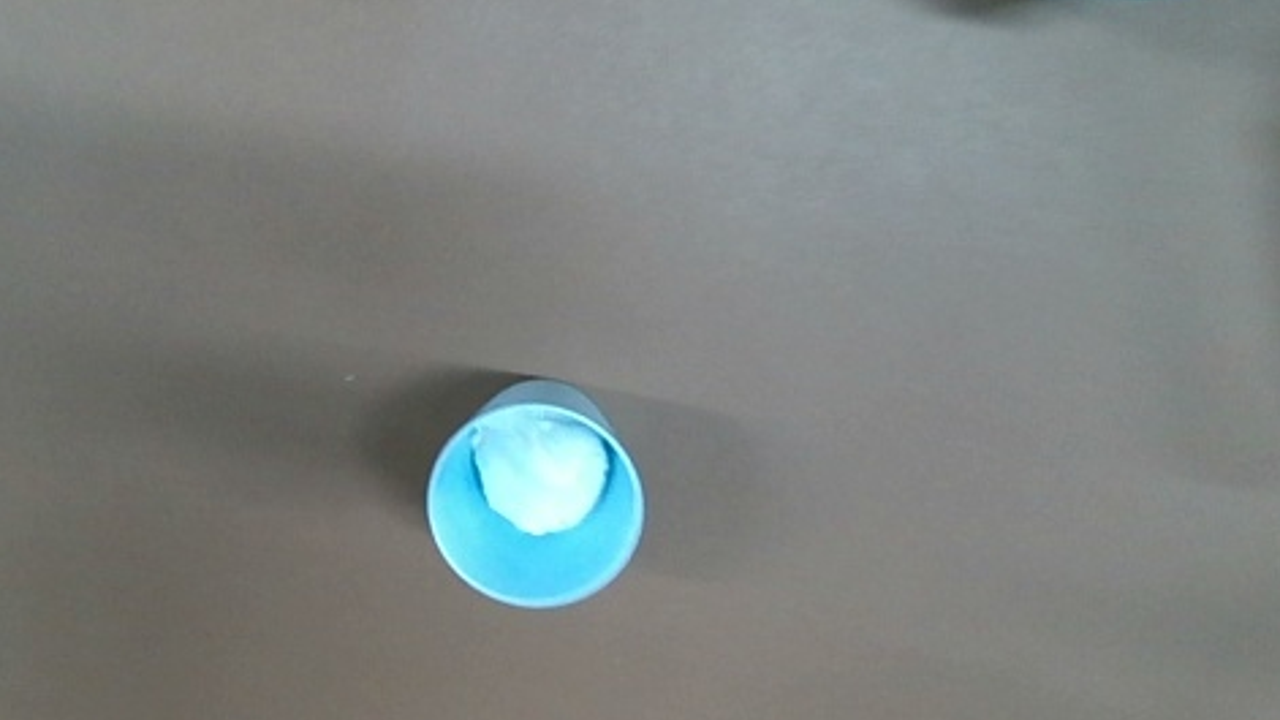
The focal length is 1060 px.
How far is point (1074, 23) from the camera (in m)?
0.388
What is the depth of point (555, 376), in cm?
44.3
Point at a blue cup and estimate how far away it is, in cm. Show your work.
Pixel: (520, 569)
Edges: (462, 579), (612, 429)
Size in pixels = √((612 - 462)² + (579 - 429)²) = 212 px
Real size ≈ 8.4 cm
Depth = focal length × real size / size in pixels = 1060 × 8.4 / 212 = 42.0 cm
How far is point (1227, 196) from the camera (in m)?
0.403
